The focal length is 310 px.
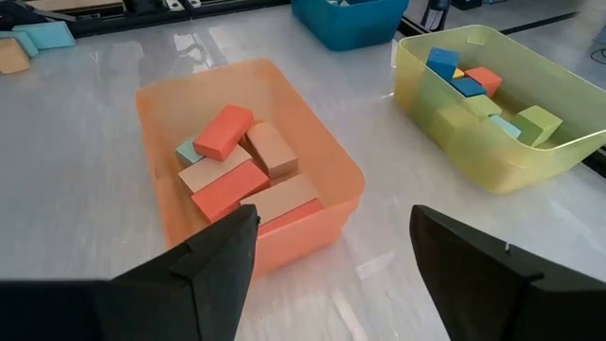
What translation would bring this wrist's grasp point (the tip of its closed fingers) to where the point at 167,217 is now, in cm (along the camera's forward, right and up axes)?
(7.5, -9.2, -0.9)

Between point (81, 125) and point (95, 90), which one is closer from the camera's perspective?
point (81, 125)

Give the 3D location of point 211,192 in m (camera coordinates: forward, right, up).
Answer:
(0.252, -0.074, -0.018)

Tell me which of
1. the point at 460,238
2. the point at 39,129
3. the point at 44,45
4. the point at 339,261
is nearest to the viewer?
the point at 460,238

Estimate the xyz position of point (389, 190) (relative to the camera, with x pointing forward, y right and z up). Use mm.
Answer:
(279, 79, -18)

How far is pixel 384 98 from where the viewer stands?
14.68 inches

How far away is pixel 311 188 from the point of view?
256 millimetres

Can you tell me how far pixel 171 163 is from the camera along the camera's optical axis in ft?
0.905

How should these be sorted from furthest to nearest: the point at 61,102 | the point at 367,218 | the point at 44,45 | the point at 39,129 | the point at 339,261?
the point at 44,45, the point at 61,102, the point at 39,129, the point at 367,218, the point at 339,261

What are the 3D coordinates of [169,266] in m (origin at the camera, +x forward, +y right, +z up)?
(0.064, -0.028, -0.020)

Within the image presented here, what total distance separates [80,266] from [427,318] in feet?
0.829

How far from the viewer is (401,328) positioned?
0.667ft

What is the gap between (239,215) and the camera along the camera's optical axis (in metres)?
0.096

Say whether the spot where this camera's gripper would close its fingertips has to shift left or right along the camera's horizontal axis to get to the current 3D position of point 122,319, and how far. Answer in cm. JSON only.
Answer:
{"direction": "left", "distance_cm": 3.4}

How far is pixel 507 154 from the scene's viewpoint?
0.242 meters

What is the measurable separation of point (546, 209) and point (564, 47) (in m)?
2.830

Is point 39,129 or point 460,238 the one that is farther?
point 39,129

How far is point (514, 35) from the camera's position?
2.407m

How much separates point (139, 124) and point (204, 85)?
10.3 cm

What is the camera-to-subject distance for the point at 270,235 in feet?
0.570

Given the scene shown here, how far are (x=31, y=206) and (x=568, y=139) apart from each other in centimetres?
50.1

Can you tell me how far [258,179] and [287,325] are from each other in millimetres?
114

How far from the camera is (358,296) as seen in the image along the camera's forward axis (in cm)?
21.6

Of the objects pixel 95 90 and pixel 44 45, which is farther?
pixel 44 45

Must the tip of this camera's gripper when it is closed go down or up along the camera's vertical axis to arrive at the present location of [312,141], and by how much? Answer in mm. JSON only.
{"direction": "up", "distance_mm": 42}

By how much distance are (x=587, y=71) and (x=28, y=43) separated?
2862 mm

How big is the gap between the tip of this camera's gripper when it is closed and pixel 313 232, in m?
0.097
